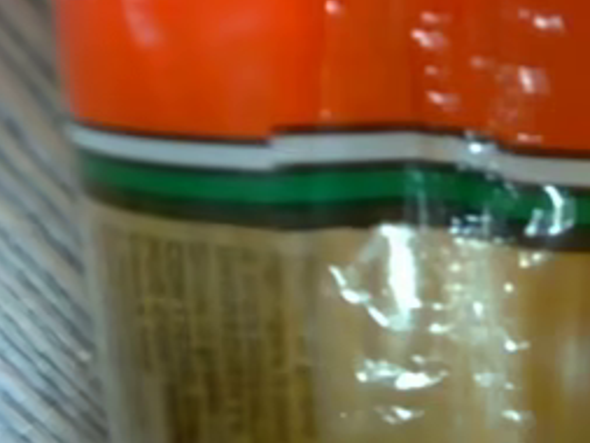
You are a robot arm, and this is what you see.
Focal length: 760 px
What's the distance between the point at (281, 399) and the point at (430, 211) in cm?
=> 1.9 centimetres
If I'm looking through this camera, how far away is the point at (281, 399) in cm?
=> 5.9 centimetres
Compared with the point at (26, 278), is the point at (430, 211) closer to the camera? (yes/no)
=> yes
